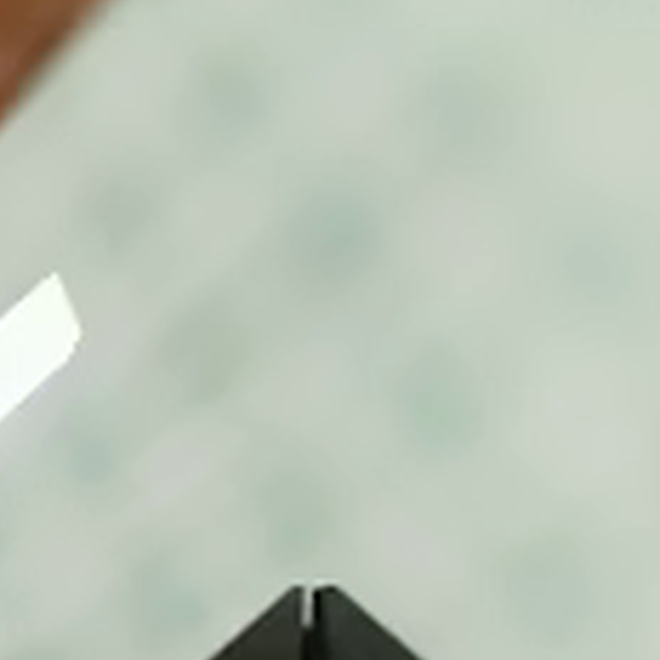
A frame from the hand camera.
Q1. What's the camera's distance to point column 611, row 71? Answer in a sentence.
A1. Its depth is about 46.5 cm.

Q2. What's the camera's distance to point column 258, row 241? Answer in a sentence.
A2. Its depth is about 53.7 cm.

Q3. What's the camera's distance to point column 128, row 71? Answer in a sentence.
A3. Its depth is about 58.9 cm.

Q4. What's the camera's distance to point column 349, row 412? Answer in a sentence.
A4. Its depth is about 50.2 cm.

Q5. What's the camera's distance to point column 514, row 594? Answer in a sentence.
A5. Its depth is about 45.5 cm.

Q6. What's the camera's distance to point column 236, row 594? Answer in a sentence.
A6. Its depth is about 52.2 cm.

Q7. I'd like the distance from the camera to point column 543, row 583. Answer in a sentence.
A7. Its depth is about 45.0 cm.

